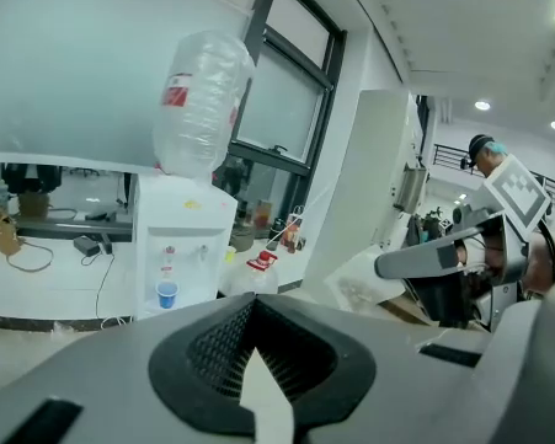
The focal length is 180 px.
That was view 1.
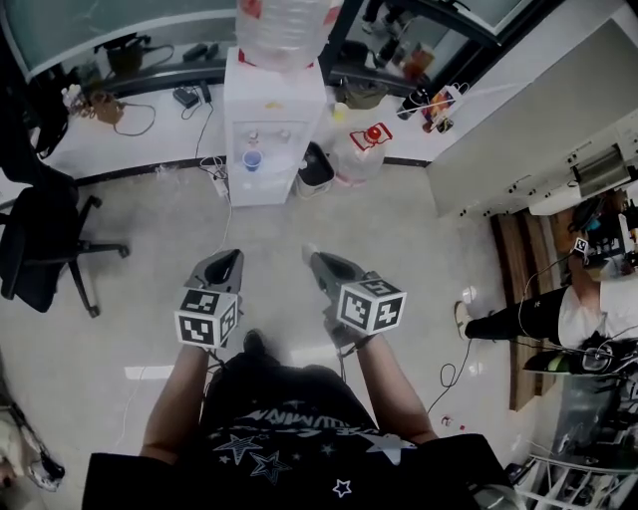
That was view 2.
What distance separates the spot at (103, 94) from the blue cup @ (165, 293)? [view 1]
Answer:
995 millimetres.
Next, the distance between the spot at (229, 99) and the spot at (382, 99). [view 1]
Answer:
1380 millimetres.
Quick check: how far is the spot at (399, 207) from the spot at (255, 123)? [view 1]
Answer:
1416 millimetres.
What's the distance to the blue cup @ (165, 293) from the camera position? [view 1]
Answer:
524 millimetres.
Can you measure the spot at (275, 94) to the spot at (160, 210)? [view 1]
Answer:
1258 millimetres.
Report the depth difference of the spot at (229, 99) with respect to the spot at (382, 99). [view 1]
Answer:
-750 millimetres.
